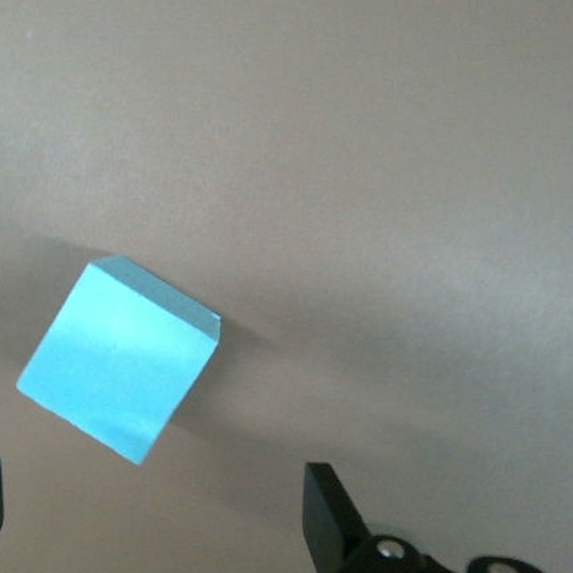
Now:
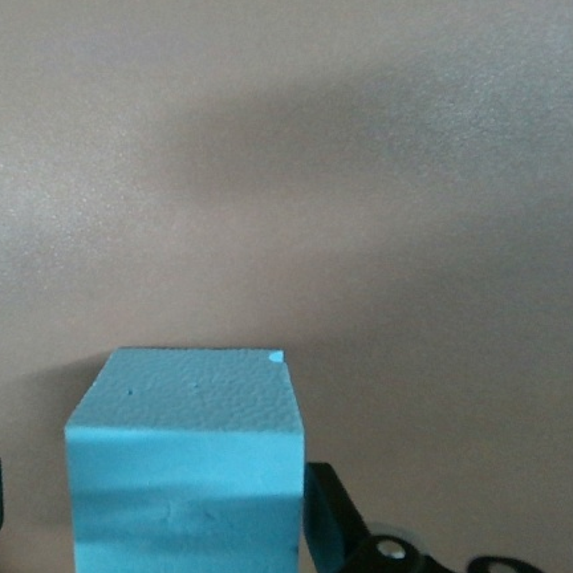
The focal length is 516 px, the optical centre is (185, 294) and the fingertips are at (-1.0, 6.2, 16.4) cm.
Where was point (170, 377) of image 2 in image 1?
[151, 284]
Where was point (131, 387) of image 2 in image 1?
[128, 274]
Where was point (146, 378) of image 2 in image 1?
[137, 276]
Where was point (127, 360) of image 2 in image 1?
[127, 262]
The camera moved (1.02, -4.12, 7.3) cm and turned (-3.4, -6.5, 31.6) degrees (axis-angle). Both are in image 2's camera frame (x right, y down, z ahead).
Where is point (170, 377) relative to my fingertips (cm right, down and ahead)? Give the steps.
Same point in image 1: (151, 284)
Lens distortion: small
Without the rotation = (151, 284) rotated by (3.4, 6.5, -31.6) degrees = (198, 258)
Parallax in y = 258 - 377 = -119 px
Pixels from centre = 258 - 294 = -36 px
Depth = (focal length · move down - pixels from centre · move ahead) / parallax = (516 · (-4.12) - (-36) · 7.3) / (-119) = (-2125.92 - (-262.8)) / (-119) = -1863.12 / (-119) = 15.7 cm
Right of the camera = (x - centre x) · depth / focal length = (170 - 185) · 15.7 / 516 = -0.5 cm
Down from the camera = (y - centre y) · depth / focal length = (377 - 294) · 15.7 / 516 = 2.5 cm
Offset = (right, down, depth) - fingertips = (-0.5, 2.5, 15.7) - (-1.0, 6.2, 16.4) = (0.5, -3.7, -0.7) cm
Would the fingertips close on that exact spot? no
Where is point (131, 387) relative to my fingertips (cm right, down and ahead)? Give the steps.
Same point in image 1: (128, 274)
Lens distortion: small
Without the rotation = (128, 274) rotated by (3.4, 6.5, -31.6) degrees = (174, 262)
Parallax in y = 262 - 387 = -125 px
Pixels from centre = 262 - 294 = -32 px
Depth = (focal length · move down - pixels from centre · move ahead) / parallax = (516 · (-4.12) - (-32) · 7.3) / (-125) = (-2125.92 - (-233.6)) / (-125) = -1892.32 / (-125) = 15.1 cm
Right of the camera = (x - centre x) · depth / focal length = (131 - 185) · 15.1 / 516 = -1.6 cm
Down from the camera = (y - centre y) · depth / focal length = (387 - 294) · 15.1 / 516 = 2.7 cm
Offset = (right, down, depth) - fingertips = (-1.6, 2.7, 15.1) - (-1.0, 6.2, 16.4) = (-0.6, -3.5, -1.3) cm
Would the fingertips close on that exact spot? no
